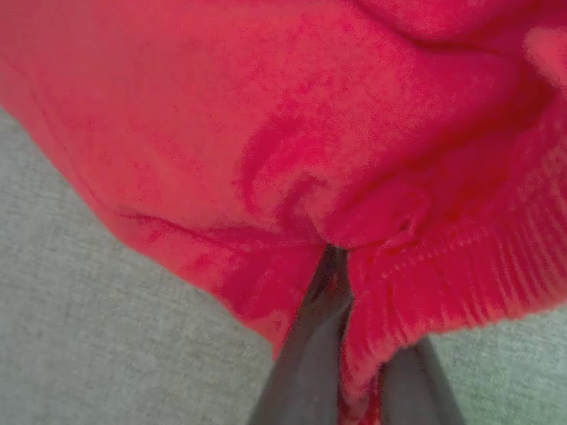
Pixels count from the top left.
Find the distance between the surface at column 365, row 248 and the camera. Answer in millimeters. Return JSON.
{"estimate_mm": 87}
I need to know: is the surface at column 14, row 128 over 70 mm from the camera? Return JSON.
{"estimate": true}
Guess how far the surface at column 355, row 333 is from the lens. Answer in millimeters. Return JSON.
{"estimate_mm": 73}
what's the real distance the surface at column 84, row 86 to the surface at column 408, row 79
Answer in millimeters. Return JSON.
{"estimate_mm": 90}
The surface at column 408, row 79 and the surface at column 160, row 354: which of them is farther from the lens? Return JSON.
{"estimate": "surface at column 160, row 354"}
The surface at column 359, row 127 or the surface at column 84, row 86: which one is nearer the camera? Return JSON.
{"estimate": "surface at column 359, row 127"}
